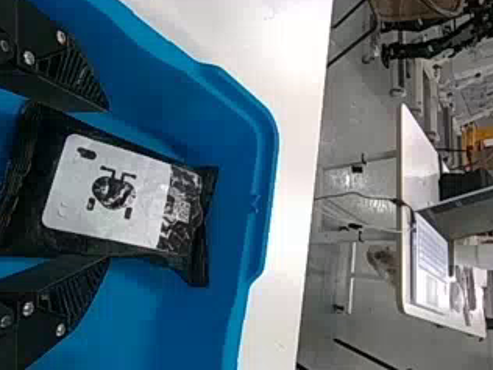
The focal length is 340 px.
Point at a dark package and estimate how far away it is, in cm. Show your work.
Position in the image: (100, 197)
Endpoints: (5, 178), (208, 208)
Size in the image = √((208 − 5)² + (208 − 178)²) = 205 px
Real size ≈ 12.7 cm
Depth = focal length × real size / size in the image = 340 × 12.7 / 205 = 21.1 cm
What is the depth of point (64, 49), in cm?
13.2
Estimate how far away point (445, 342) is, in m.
3.63
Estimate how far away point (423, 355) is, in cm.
307.8
